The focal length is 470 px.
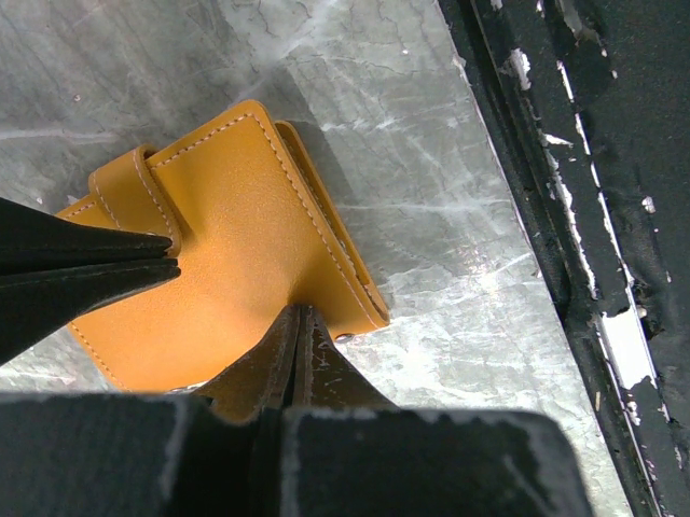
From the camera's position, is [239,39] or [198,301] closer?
[239,39]

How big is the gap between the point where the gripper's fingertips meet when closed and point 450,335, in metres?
0.05

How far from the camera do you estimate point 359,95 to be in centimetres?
12.8

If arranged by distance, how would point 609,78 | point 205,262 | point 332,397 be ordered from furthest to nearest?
point 205,262, point 609,78, point 332,397

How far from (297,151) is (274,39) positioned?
3.0cm

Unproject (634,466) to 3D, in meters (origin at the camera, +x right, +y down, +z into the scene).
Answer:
(0.104, 0.075, 0.170)

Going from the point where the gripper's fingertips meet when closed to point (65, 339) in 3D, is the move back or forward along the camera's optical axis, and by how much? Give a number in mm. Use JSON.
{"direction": "forward", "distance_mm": 43}

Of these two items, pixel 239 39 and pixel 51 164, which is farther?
pixel 51 164

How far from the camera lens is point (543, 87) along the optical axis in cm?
12.0

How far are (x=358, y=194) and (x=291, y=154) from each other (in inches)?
0.93

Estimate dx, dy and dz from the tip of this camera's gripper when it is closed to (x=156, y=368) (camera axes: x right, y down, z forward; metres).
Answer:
(-0.055, 0.021, 0.015)

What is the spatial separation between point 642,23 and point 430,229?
7.1 cm

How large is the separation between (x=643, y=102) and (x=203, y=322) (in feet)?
0.46

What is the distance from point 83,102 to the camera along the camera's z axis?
142 millimetres

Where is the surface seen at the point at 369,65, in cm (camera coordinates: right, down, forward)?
(0.6, -5.2, 12.4)

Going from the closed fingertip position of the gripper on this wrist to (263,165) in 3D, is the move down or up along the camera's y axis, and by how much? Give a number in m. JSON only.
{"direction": "up", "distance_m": 0.043}

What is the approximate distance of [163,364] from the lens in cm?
16.3

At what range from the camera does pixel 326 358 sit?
3.85 inches

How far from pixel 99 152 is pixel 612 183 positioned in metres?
0.15

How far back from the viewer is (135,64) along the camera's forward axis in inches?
5.28

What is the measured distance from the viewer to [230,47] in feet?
0.42

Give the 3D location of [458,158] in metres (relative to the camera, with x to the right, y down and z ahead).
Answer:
(0.032, -0.028, 0.132)

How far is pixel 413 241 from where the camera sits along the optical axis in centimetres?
14.5

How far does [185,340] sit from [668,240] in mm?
150

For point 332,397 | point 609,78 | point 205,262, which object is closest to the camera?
point 332,397

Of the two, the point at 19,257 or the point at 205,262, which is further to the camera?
the point at 205,262

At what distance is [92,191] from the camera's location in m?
0.13
